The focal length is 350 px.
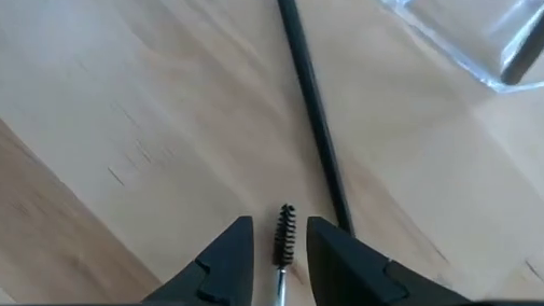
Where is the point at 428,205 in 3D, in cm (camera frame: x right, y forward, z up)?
(6.0, 13.9, -2.0)

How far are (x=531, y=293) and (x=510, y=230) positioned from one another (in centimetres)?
2.8

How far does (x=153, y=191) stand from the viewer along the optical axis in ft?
0.411

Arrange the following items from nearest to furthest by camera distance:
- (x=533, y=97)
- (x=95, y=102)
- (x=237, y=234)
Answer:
(x=237, y=234) < (x=95, y=102) < (x=533, y=97)

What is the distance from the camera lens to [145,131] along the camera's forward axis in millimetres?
125

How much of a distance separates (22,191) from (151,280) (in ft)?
0.185

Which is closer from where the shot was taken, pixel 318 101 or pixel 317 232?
pixel 317 232

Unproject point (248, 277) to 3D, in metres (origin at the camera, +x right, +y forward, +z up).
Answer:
(-0.006, 0.083, -0.030)

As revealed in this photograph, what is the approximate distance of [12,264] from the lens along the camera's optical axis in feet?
0.391

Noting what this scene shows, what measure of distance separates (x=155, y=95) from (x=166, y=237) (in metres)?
0.052

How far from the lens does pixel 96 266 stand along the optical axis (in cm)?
12.3

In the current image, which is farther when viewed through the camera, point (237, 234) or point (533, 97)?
point (533, 97)

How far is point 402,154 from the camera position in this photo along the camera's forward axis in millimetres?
137

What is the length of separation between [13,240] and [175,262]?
58 mm

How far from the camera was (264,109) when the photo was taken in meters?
0.130

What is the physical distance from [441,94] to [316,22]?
0.055 meters

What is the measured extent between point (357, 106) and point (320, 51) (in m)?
0.024

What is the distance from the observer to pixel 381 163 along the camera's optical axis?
0.136m

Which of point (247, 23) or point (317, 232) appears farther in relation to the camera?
point (247, 23)

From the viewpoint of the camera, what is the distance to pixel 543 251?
145mm

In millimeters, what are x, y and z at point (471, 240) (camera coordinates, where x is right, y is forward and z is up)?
(78, 141, -35)

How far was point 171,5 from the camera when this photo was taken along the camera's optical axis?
125 mm

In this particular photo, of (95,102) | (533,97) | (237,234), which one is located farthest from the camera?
(533,97)
